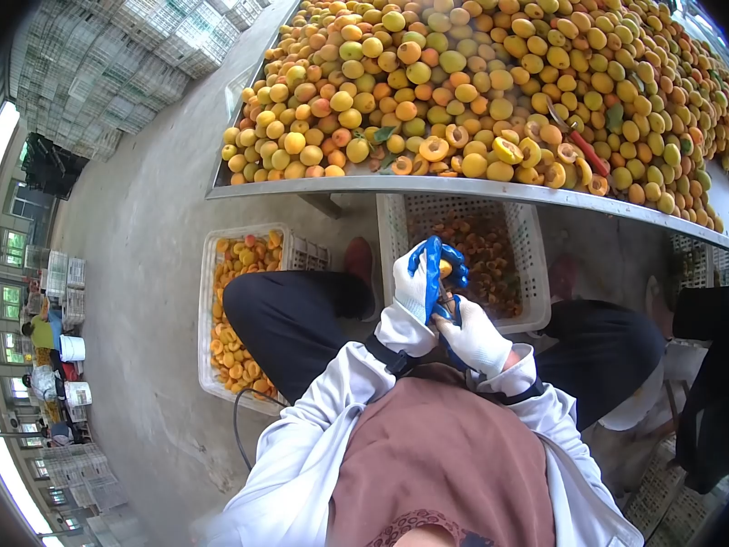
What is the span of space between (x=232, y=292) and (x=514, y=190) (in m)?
0.491

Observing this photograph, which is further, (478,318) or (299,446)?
(478,318)

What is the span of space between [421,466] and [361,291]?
508 mm

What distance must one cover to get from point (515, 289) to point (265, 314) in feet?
2.060

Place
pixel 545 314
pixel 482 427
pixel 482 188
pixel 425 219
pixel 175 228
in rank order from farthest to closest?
pixel 175 228, pixel 425 219, pixel 545 314, pixel 482 188, pixel 482 427

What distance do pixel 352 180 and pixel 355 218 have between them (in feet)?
1.634

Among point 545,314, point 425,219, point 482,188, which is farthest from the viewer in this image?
point 425,219

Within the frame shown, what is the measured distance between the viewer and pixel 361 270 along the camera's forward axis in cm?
84.7

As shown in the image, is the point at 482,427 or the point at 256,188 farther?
the point at 256,188

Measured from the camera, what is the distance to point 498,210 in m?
0.772

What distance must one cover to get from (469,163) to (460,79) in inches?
6.70

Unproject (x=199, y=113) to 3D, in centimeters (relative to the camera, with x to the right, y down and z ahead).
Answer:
(-107.0, -103.3, 135.4)

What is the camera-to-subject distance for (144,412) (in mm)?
1227

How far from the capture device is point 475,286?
700mm

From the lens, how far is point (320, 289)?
0.571 m

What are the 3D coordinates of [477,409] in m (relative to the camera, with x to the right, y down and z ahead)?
(0.137, 0.166, 0.292)

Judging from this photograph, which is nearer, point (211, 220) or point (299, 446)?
point (299, 446)

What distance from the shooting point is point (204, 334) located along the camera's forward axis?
78.8cm

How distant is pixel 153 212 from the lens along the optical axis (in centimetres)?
140.6

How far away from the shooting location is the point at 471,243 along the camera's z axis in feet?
2.506

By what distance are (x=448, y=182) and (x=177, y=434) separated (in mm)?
1722

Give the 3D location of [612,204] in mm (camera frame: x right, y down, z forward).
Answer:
(401, -112, 307)

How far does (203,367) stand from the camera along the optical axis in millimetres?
765
